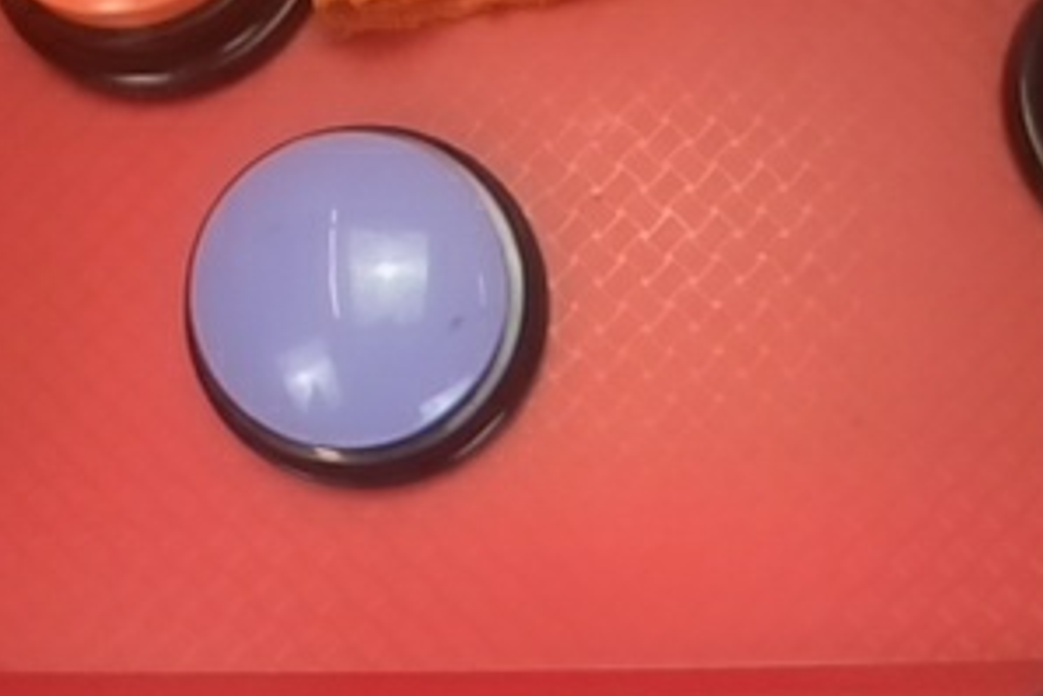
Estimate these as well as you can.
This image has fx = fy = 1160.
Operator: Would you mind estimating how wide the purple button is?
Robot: 3.1 in
